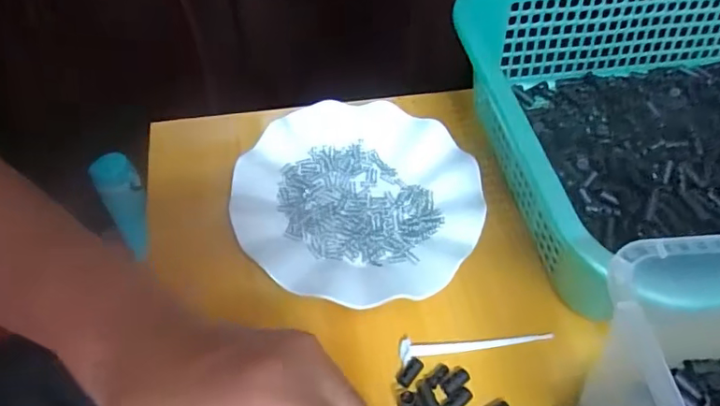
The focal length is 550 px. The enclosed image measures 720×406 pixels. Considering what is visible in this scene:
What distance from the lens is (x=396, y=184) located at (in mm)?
437

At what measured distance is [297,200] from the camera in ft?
1.375

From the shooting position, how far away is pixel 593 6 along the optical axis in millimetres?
474

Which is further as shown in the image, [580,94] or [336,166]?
[580,94]

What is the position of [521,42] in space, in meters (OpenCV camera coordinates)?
(0.142, -0.141, 0.484)

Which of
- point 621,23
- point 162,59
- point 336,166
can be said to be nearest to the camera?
point 336,166

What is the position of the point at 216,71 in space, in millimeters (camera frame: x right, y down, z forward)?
(-241, -221, 924)

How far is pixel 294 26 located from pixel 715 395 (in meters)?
0.723

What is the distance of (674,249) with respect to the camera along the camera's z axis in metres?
0.241

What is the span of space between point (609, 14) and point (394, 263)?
0.979 ft

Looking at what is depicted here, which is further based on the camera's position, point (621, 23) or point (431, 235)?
point (621, 23)

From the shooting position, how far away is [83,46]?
87.0 cm

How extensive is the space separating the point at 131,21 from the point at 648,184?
0.759 meters

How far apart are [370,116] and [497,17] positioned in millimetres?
134

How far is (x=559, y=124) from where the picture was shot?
1.527ft

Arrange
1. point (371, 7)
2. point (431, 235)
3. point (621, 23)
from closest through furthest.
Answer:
point (431, 235) < point (621, 23) < point (371, 7)

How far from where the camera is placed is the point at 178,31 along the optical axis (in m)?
0.859

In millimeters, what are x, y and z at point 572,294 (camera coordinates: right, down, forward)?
(145, 62, 375)

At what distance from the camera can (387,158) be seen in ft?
1.477

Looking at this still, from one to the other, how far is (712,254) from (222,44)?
790 millimetres

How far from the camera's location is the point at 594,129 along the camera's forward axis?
45.7cm

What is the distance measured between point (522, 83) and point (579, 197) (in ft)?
0.475

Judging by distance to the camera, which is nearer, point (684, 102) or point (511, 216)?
point (511, 216)
